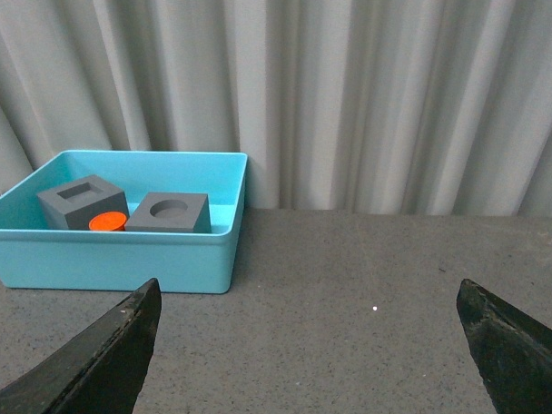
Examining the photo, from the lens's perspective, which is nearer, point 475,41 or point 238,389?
point 238,389

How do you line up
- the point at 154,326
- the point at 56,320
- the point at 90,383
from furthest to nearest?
the point at 56,320
the point at 154,326
the point at 90,383

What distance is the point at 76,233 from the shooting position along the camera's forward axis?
0.406 metres

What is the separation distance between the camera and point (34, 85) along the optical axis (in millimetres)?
536

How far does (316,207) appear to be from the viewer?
66.6cm

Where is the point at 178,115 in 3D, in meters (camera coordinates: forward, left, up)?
(0.585, 0.159, 0.148)

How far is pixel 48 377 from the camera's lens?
0.063 metres

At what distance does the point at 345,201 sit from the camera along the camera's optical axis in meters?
0.681

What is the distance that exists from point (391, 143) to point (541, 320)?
0.317m

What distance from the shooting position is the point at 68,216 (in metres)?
0.476

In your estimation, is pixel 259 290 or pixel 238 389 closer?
pixel 238 389

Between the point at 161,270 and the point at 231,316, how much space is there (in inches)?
4.05

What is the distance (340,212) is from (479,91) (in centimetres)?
28.2

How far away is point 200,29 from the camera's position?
521 millimetres

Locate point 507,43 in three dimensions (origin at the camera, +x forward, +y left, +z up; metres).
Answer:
(0.512, -0.328, 0.233)

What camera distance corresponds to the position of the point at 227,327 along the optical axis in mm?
420

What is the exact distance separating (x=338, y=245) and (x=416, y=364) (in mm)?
215

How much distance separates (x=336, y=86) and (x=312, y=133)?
9.0cm

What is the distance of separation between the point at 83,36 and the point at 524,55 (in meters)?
0.654

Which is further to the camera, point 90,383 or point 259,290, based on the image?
point 259,290

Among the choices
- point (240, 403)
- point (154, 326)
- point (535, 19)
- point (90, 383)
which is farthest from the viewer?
point (535, 19)

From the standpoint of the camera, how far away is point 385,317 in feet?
1.431

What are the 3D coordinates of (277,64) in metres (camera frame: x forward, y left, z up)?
(0.538, -0.002, 0.212)
